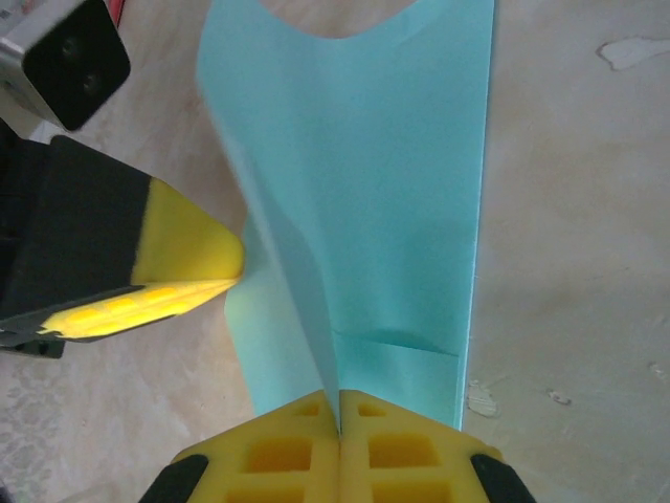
(1) Pixel 123,254 is it farther from camera than pixel 36,24?
Solution: No
(2) What is the distance between pixel 638,59 and pixel 185,287, measured point to point? Measure in millimeters.
Solution: About 129 millimeters
(3) If you measured from the camera, would pixel 185,287 or pixel 64,110 be closer?
Solution: Pixel 185,287
(4) Roughly how far is pixel 64,110 from pixel 16,303 in the actual scene? Measure in millimeters.
Solution: About 92 millimeters
(5) Would pixel 228,209 be more than 100 millimeters from the camera in this shot?
Solution: Yes
